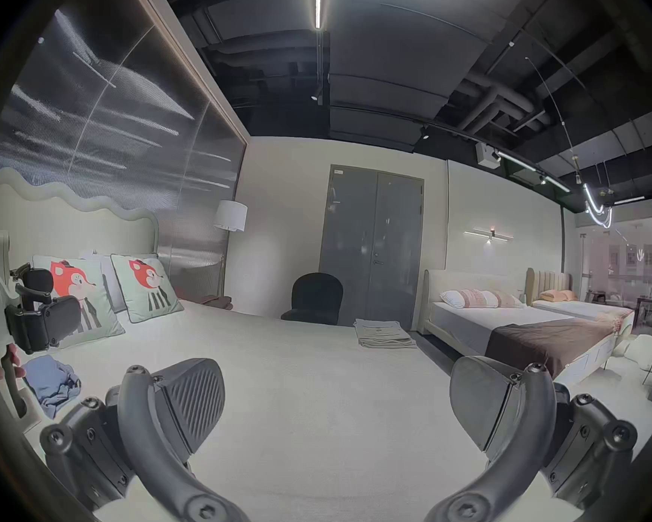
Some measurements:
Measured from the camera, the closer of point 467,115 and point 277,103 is point 467,115.
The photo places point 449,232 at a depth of 9.4 feet.
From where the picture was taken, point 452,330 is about 6.5 feet away.
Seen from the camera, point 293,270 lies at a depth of 9.5 feet.
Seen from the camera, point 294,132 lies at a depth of 9.5 feet.
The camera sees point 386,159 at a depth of 9.5 feet.
